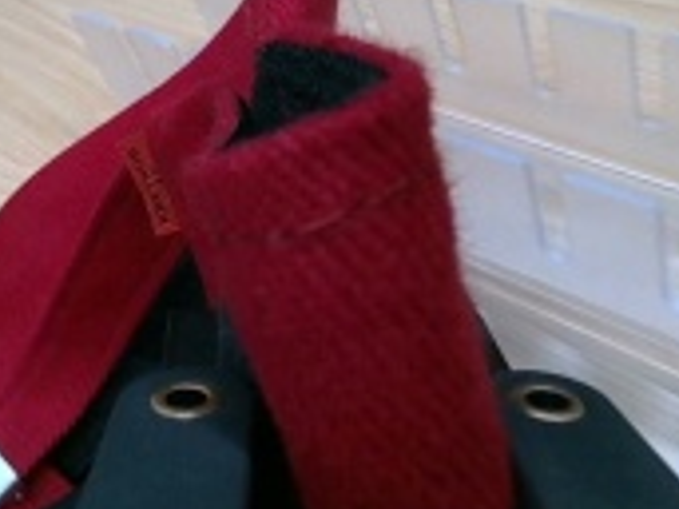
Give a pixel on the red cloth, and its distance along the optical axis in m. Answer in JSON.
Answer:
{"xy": [339, 296], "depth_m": 0.065}

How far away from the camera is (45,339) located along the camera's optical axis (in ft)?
0.574

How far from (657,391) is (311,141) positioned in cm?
24.5

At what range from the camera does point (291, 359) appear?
2.67 inches

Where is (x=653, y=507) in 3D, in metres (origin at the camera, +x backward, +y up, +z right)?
(-0.069, -0.019, 0.024)

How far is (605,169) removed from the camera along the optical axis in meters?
0.332

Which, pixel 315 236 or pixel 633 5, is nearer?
pixel 315 236

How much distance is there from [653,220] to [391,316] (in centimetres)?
19.3

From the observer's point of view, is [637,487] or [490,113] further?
[490,113]

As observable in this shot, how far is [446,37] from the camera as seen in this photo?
34.7 centimetres

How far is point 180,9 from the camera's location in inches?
18.15

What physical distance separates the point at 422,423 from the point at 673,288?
210mm

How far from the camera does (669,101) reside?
0.302m

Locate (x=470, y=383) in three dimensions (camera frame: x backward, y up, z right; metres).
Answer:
(-0.069, -0.010, 0.010)

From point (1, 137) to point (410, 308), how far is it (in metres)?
0.407

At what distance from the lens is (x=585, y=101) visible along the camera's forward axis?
327 millimetres

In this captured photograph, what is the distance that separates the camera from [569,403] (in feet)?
0.278
